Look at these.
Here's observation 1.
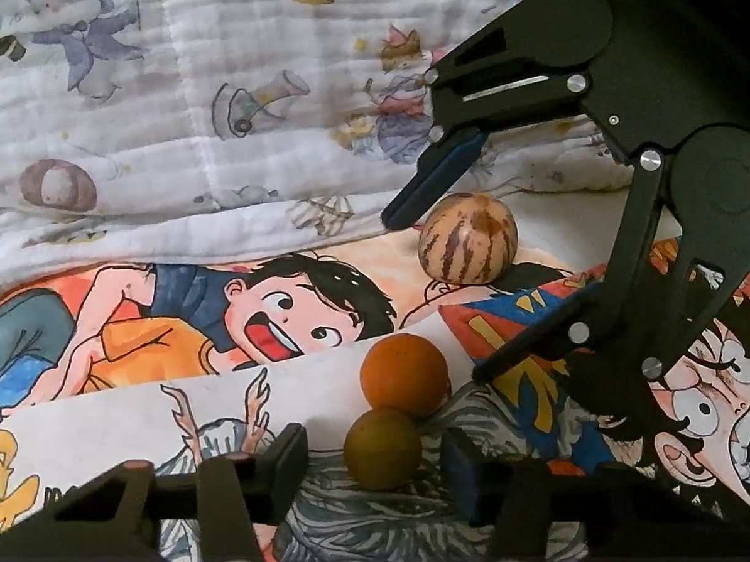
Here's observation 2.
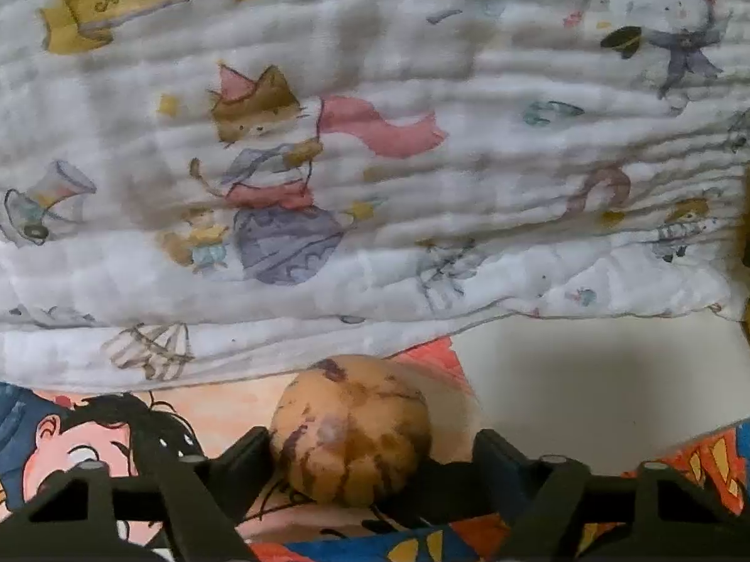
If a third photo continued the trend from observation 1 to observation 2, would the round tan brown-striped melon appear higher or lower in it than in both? lower
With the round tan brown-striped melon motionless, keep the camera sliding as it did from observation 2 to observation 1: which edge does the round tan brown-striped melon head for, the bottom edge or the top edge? the top edge
